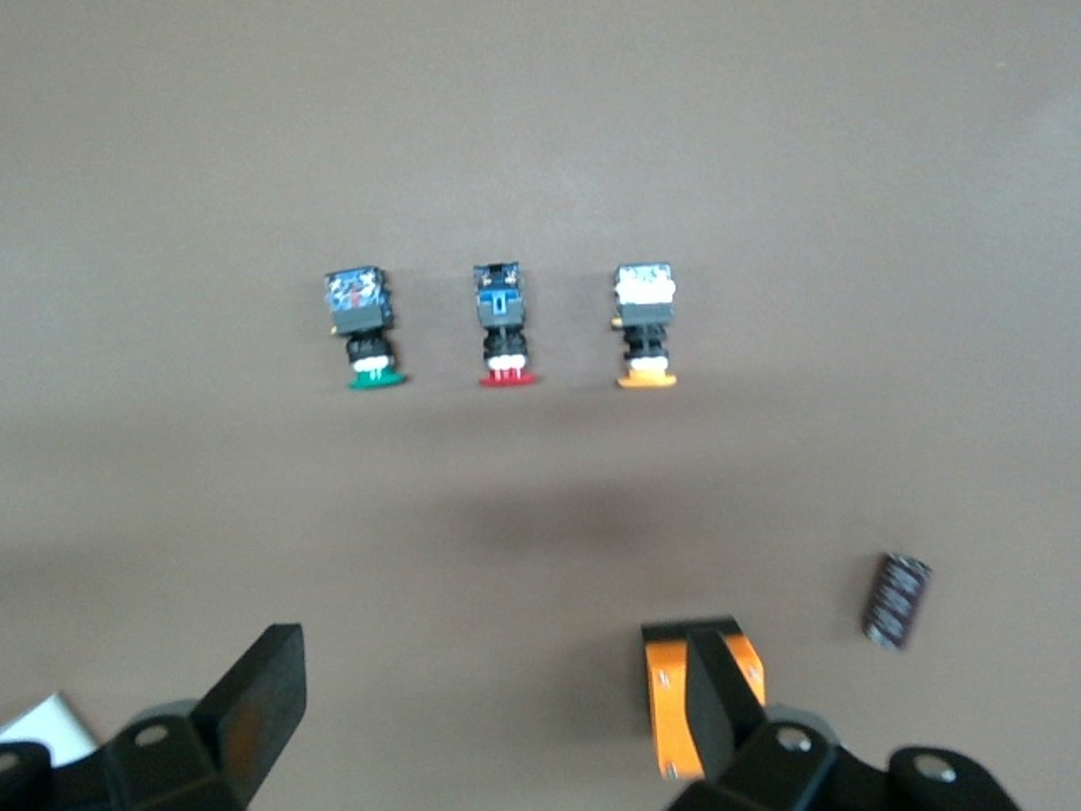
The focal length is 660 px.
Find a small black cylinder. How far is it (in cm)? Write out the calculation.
Pixel: (899, 600)
Opposite edges: (878, 643), (909, 557)
Size in pixels = sqrt((909 - 878)^2 + (643 - 557)^2) = 91 px
Actual size ≈ 6.6 cm
Distance = focal length * actual size / size in pixels = 660 * 6.6 / 91 = 47.9 cm
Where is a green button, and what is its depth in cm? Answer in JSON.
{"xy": [363, 332], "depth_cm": 43.4}
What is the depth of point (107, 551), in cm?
48.3
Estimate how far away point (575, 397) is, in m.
0.461
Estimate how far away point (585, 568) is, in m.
0.481
